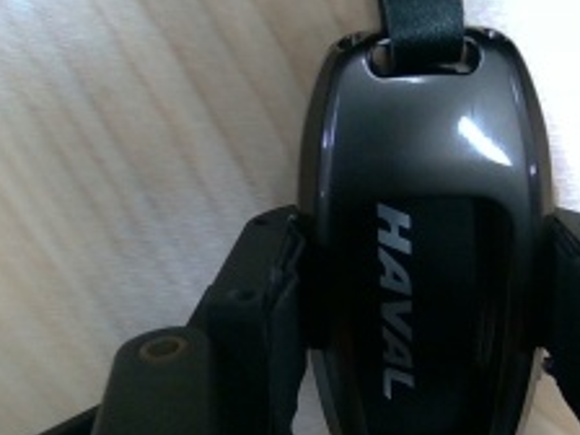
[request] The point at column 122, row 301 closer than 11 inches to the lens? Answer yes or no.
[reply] Yes.
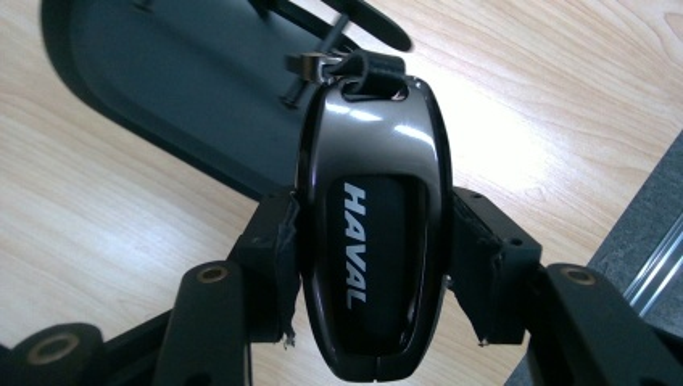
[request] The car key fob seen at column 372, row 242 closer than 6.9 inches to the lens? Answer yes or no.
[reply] Yes.
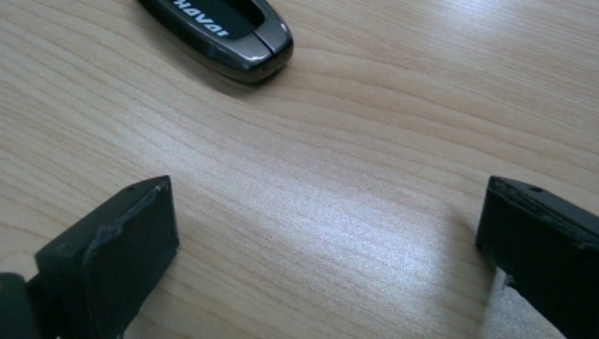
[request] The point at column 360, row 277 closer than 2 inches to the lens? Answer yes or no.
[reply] No.
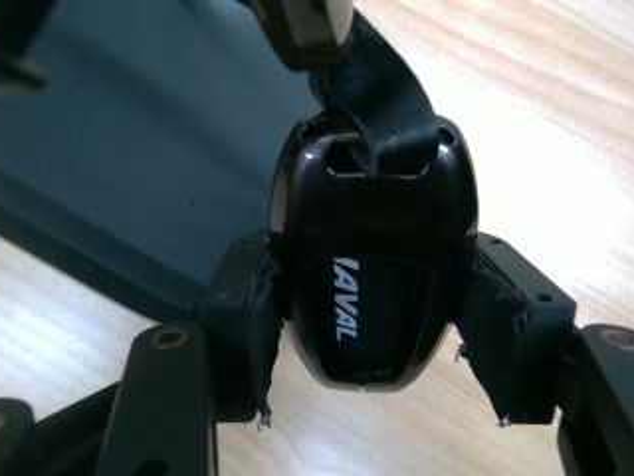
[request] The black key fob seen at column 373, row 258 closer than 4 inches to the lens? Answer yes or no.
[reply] Yes.
